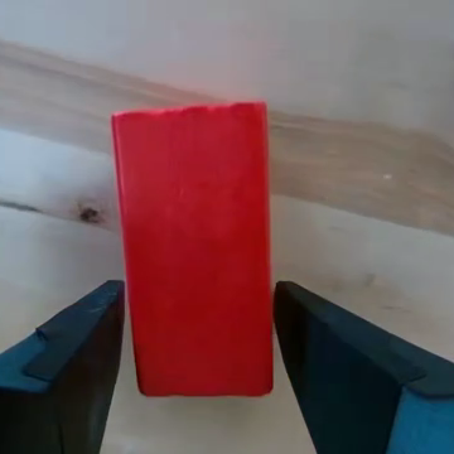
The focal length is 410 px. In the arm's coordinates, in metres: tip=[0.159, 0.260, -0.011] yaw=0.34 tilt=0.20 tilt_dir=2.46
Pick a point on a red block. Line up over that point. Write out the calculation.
Red block: pixel (194, 246)
Going straight down, the gripper lands at: (206, 301)
Gap right in the image ≈ -0.002 m
Gap up in the image ≈ 0.020 m
Image right, in the arm's axes = (cos(yaw), sin(yaw)) = (cos(0.34), sin(0.34)) = (0.943, 0.333)
Image up, in the arm's axes = (-sin(yaw), cos(yaw)) = (-0.333, 0.943)
Move = gap right · image right + gap up · image up = -0.002 · (0.943, 0.333) + 0.020 · (-0.333, 0.943) = (-0.009, 0.018) m
New position = tip + move = (0.159, 0.260) + (-0.009, 0.018) = (0.150, 0.278) m
Distance to move = √((-0.009)² + 0.018²) = 0.02012 m
Lined up already (within 0.02 m)? 0.02012 ≥ 0.02, so no
